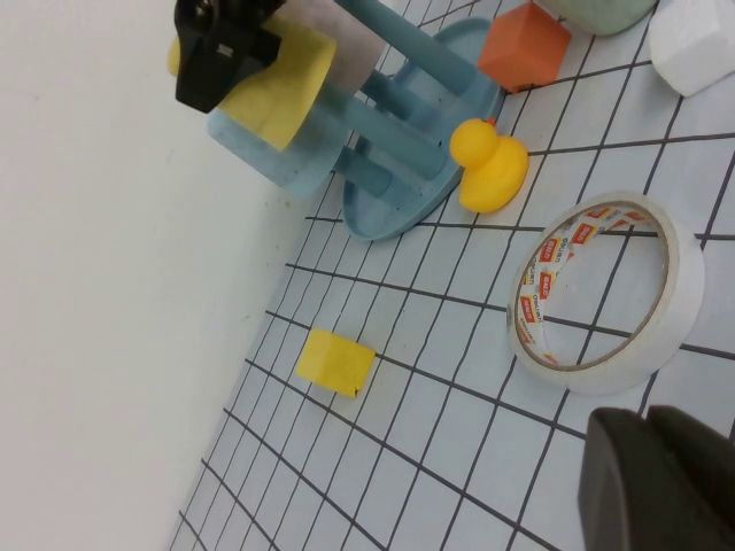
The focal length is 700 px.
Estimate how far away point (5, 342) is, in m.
0.560
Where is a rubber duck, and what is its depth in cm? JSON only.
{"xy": [487, 165], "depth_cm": 41.3}
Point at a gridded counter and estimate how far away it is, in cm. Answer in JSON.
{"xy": [380, 458], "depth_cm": 42.2}
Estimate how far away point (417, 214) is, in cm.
49.1
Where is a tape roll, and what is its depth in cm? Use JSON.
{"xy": [606, 292], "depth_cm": 32.9}
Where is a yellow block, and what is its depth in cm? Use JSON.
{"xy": [334, 361], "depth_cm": 46.0}
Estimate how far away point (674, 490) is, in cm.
8.7
